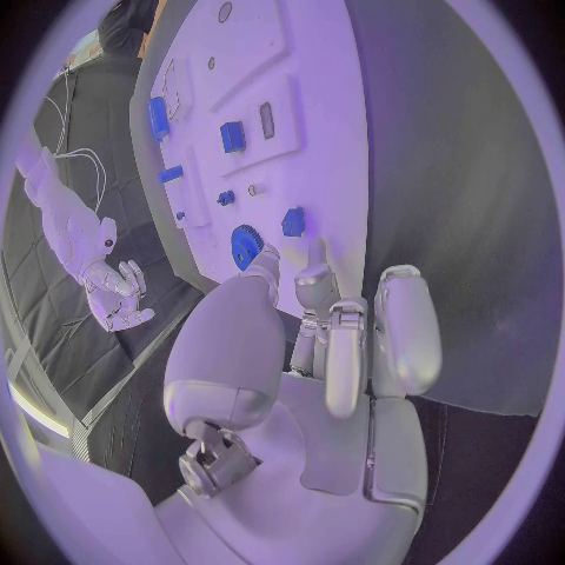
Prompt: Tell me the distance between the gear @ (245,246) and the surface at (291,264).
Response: 2.4 inches

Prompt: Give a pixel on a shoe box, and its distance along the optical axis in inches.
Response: shoe box not found

